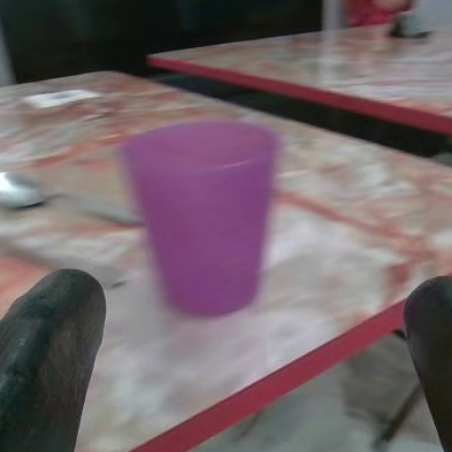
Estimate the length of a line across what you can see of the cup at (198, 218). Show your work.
Real size: about 5.6 cm
Edges: (143, 218), (267, 218)
Apparent size = 267 - 143 = 124 px
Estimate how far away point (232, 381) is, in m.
0.195
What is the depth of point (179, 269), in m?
0.214
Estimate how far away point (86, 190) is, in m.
0.384
